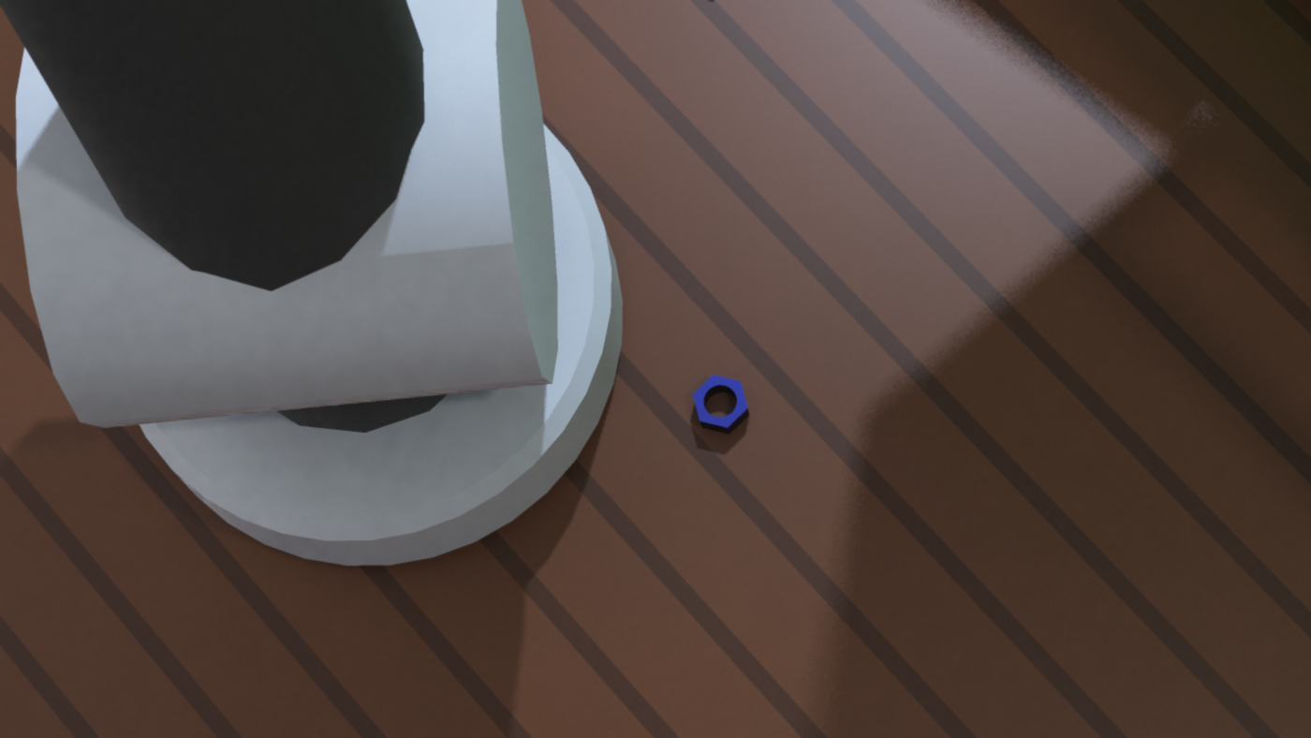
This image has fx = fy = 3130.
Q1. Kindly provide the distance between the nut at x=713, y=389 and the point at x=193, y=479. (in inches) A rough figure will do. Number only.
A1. 5

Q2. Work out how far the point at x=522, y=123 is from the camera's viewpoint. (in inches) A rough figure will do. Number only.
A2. 28

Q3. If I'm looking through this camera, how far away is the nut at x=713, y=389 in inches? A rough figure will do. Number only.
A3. 32

